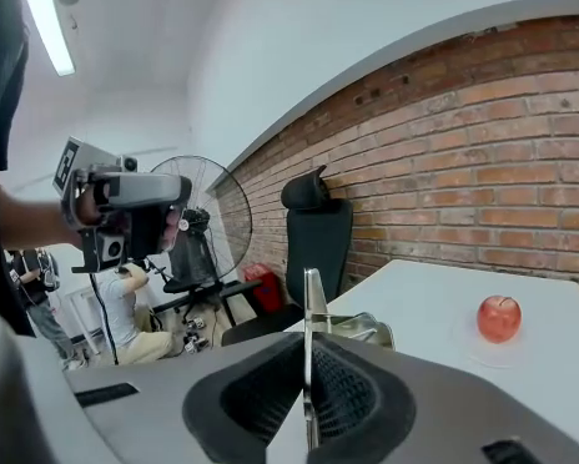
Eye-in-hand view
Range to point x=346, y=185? Looks like 80.6 cm.
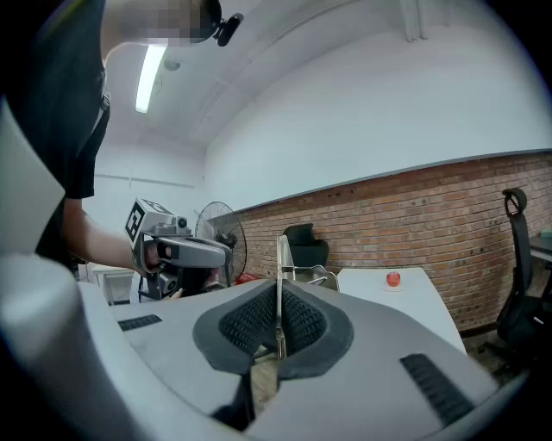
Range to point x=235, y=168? Looks like 187.9 cm.
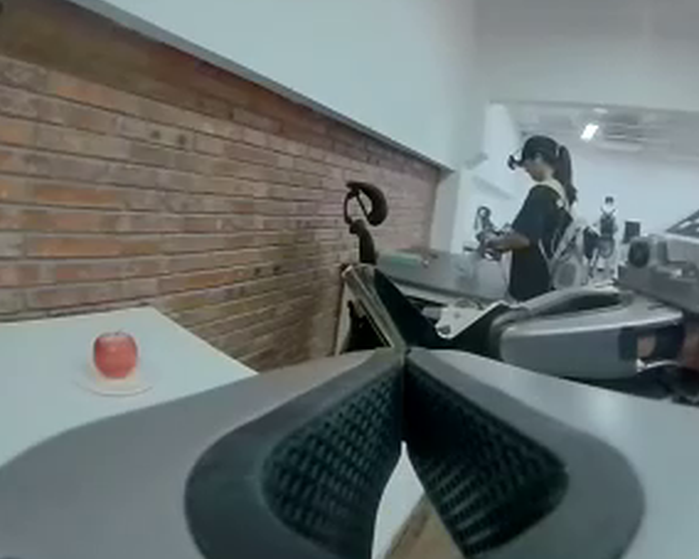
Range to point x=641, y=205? Looks like 336.5 cm.
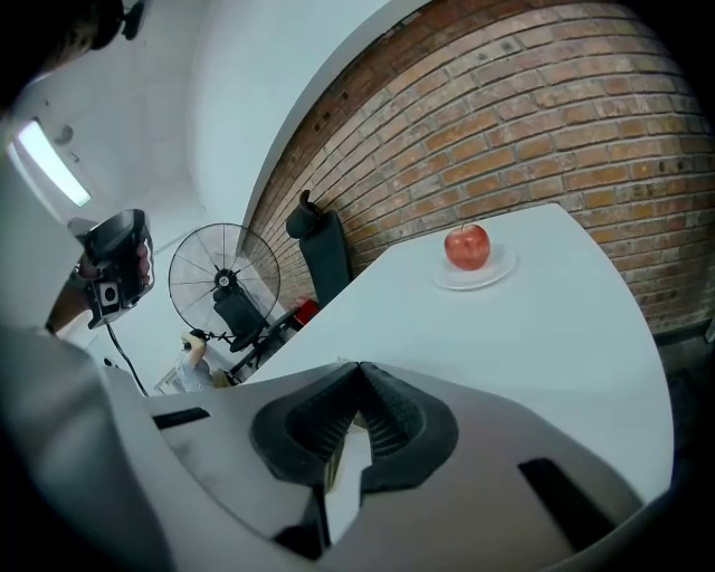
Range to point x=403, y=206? Looks like 61.0 cm.
